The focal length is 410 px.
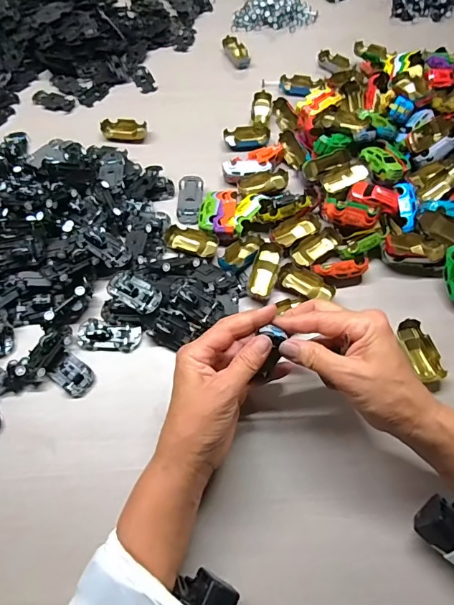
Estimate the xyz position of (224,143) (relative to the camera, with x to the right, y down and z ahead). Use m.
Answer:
(-0.003, -0.221, 0.568)

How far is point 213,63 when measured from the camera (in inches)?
26.04

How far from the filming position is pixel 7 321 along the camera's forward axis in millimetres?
436

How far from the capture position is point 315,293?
467mm

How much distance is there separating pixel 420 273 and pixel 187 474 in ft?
1.132

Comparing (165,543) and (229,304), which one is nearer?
(165,543)

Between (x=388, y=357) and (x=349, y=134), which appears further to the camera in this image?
(x=349, y=134)

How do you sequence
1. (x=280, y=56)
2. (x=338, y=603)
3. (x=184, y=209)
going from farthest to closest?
(x=280, y=56), (x=184, y=209), (x=338, y=603)

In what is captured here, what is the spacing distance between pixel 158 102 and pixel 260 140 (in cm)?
17.6

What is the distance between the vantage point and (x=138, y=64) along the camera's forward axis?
0.647m

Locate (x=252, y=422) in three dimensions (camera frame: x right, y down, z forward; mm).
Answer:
(24, 113, 400)

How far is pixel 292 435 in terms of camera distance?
39.7 cm

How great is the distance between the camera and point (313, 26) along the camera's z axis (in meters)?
0.713

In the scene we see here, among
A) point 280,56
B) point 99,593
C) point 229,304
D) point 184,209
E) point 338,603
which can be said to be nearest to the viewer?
point 99,593

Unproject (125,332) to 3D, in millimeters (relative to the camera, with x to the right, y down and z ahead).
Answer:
(-107, 31, 435)

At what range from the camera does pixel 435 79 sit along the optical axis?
1.904 feet

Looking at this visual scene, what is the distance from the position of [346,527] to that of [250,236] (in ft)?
1.018

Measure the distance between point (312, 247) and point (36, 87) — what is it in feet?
1.620

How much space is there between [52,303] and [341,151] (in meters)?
0.398

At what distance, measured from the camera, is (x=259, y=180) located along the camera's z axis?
21.24 inches

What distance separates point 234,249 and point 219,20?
0.485m

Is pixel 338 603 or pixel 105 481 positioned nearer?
pixel 338 603

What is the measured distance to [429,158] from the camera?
527mm
